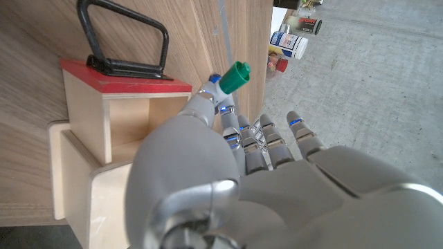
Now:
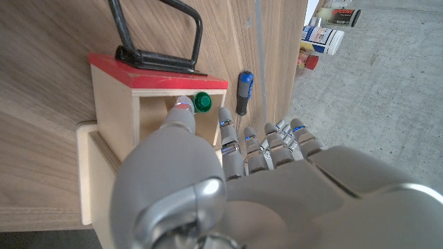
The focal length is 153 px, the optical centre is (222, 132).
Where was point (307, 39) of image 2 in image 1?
[277, 44]
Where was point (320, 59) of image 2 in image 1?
[289, 63]
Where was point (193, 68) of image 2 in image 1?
[161, 73]
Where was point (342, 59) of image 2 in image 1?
[308, 63]
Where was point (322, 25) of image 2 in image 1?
[291, 32]
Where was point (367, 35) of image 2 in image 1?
[328, 43]
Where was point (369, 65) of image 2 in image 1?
[330, 69]
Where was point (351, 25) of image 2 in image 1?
[314, 33]
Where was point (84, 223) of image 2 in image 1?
[57, 217]
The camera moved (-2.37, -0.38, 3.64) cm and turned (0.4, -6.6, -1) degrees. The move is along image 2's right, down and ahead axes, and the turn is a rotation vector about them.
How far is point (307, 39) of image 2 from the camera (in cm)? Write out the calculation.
Same point in image 1: (277, 44)
Lens distortion: small, but non-square pixels can throw off triangulation
Depth ≈ 85.0 cm
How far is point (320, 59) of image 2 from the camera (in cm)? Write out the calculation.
Same point in image 1: (289, 63)
Lens distortion: small, but non-square pixels can throw off triangulation
Depth ≈ 103.7 cm
